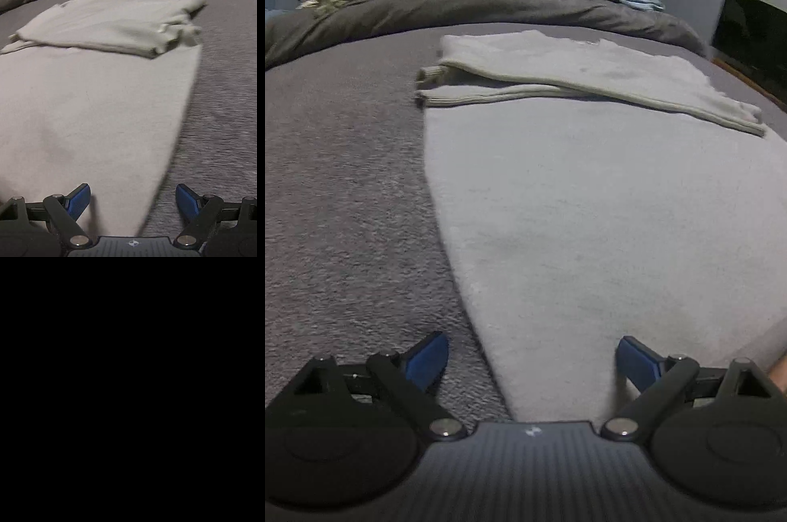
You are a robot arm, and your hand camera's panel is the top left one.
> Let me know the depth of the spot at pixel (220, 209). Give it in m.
Around 0.076 m.
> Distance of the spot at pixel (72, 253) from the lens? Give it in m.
Around 0.047 m.
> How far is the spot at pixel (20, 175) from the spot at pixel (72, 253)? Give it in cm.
17.2 cm
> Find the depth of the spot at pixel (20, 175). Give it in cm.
That's 18.1 cm.
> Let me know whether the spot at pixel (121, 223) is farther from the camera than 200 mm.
No.
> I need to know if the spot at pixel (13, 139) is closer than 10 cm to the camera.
No.
